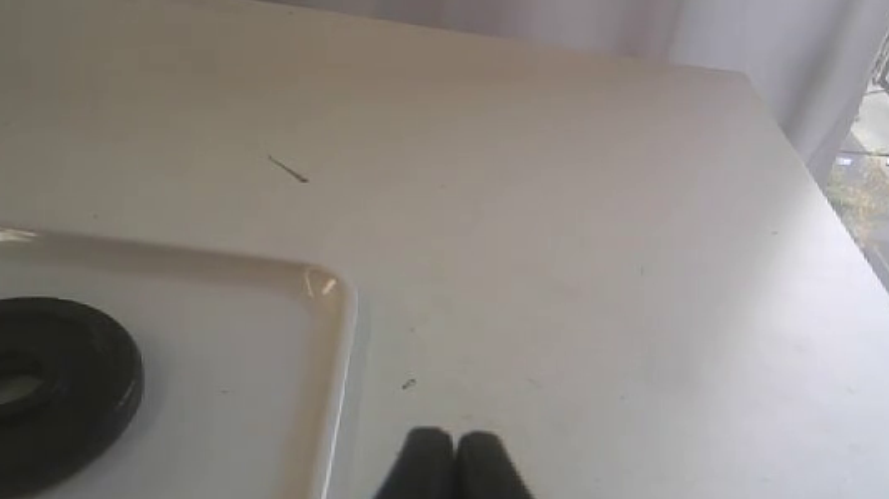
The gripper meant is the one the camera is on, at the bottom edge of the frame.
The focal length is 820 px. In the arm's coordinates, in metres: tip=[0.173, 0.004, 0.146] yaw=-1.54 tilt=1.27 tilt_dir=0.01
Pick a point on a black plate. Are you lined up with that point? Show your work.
Black plate: pixel (17, 390)
Spot straight below the gripper: below the picture
Error right in the picture ≈ -0.156 m
Error up in the picture ≈ 0.150 m
Picture right, in the arm's axes = (cos(yaw), sin(yaw)) = (cos(-1.54), sin(-1.54)) = (0.031, -1.000)
Picture up, in the arm's axes = (-sin(yaw), cos(yaw)) = (1.000, 0.031)
Move = error right × picture right + error up × picture up = -0.156 × (0.031, -1.000) + 0.150 × (1.000, 0.031) = (0.145, 0.161) m
New position = tip + move = (0.173, 0.004) + (0.145, 0.161) = (0.318, 0.165) m
Length of the move = √(0.145² + 0.161²) = 0.217 m
Lined up (within 0.02 m)? 0.217 ≥ 0.02, so no
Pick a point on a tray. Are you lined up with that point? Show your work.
Tray: pixel (243, 454)
Spot straight below the gripper: below the picture
Error right in the picture ≈ -0.068 m
Error up in the picture ≈ 0.135 m
Picture right, in the arm's axes = (cos(yaw), sin(yaw)) = (cos(-1.54), sin(-1.54)) = (0.031, -1.000)
Picture up, in the arm's axes = (-sin(yaw), cos(yaw)) = (1.000, 0.031)
Move = error right × picture right + error up × picture up = -0.068 × (0.031, -1.000) + 0.135 × (1.000, 0.031) = (0.133, 0.072) m
New position = tip + move = (0.173, 0.004) + (0.133, 0.072) = (0.306, 0.076) m
Length of the move = √(0.133² + 0.072²) = 0.151 m
Lined up (within 0.02 m)? 0.151 ≥ 0.02, so no
